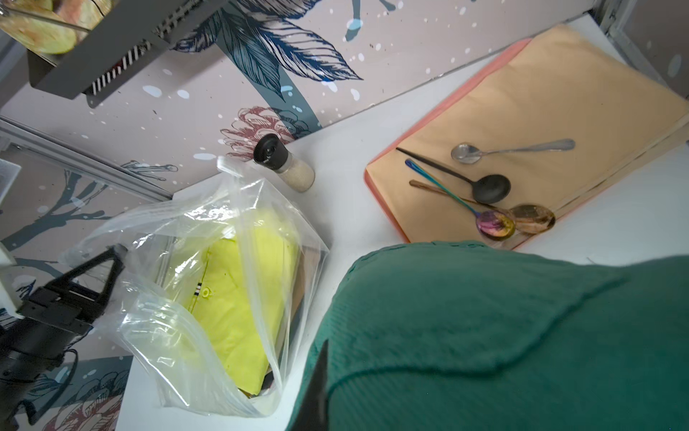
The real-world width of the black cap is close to 6.9 centimetres.
